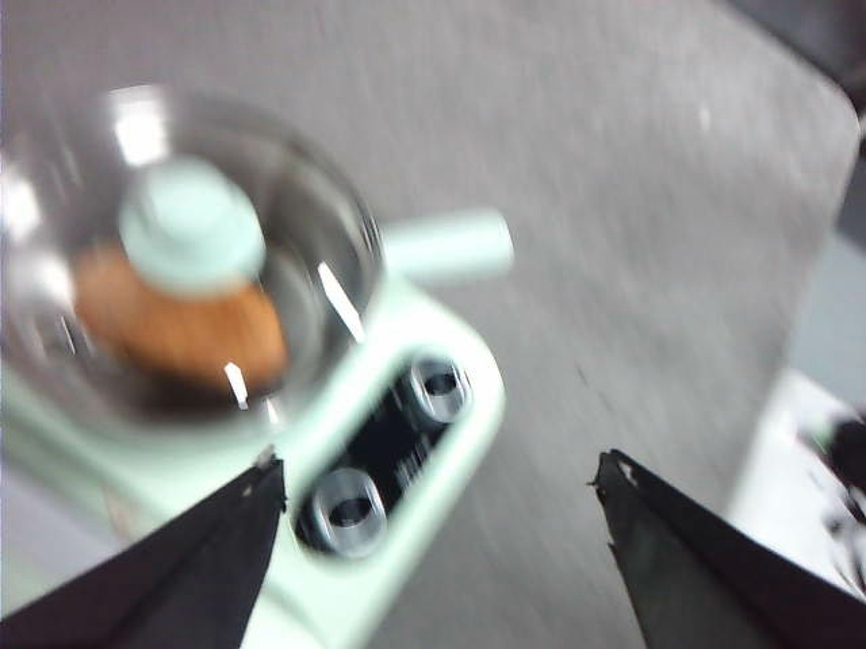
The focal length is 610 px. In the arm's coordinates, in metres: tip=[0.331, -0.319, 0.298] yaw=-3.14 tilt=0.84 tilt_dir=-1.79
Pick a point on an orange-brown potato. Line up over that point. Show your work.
Orange-brown potato: at (177, 331)
Where the gripper would land: (344, 566)
Error right in the picture ≈ -0.080 m
Error up in the picture ≈ 0.078 m
Picture right, in the arm's axes = (cos(yaw), sin(yaw)) = (cos(-3.14), sin(-3.14)) = (-1.000, -0.002)
Picture up, in the arm's axes = (-sin(yaw), cos(yaw)) = (0.002, -1.000)
Move = error right * picture right + error up * picture up = -0.080 * (-1.000, -0.002) + 0.078 * (0.002, -1.000) = (0.080, -0.078) m
Target = tip + move = (0.331, -0.319) + (0.080, -0.078) = (0.411, -0.397) m
Length of the move = sqrt(0.080^2 + (-0.078)^2) = 0.112 m
Lined up to begin with (within 0.02 m)? 0.112 >= 0.02, so no
